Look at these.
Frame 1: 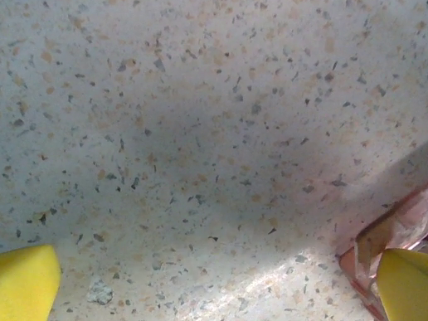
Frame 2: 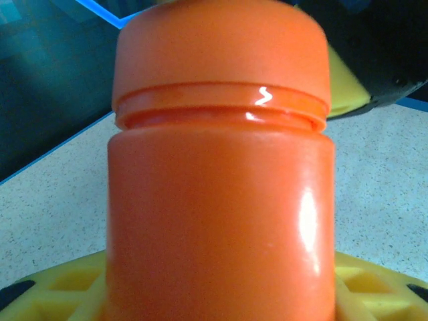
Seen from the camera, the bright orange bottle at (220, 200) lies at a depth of 46 mm.
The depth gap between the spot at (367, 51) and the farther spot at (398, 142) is 342 mm.
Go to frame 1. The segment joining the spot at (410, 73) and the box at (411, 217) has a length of 55 mm.
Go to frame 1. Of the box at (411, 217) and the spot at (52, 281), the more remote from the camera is the box at (411, 217).
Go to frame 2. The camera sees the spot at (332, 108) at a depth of 114 mm.
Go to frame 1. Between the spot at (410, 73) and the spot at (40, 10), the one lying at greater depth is the spot at (410, 73).
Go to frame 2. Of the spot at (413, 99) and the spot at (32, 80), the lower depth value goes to the spot at (32, 80).
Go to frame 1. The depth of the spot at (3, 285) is 72 mm.
